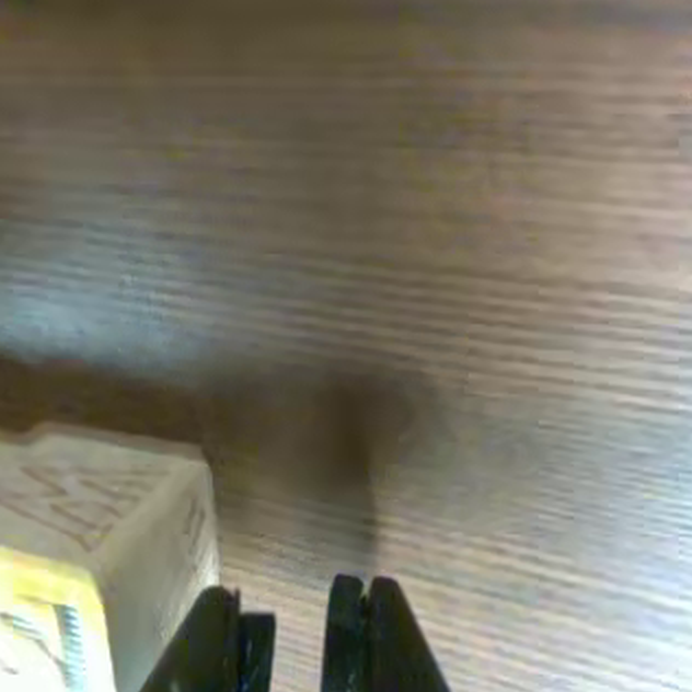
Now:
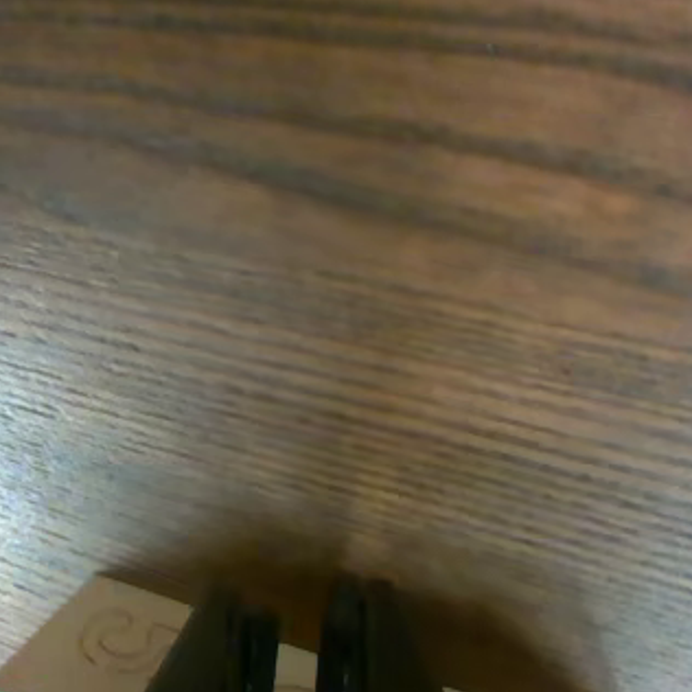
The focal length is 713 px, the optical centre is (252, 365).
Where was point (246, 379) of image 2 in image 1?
out of view
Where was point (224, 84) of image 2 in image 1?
out of view
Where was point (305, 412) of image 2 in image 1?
out of view
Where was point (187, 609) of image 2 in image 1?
out of view
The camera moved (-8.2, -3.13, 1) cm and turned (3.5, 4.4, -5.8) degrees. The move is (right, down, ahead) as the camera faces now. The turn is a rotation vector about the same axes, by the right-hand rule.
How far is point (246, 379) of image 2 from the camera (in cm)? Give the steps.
Match in image 1: out of view, so can't triangulate
Estimated depth ≈ 10.8 cm
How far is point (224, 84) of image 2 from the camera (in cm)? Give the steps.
Match in image 1: out of view, so can't triangulate
Estimated depth ≈ 9.7 cm
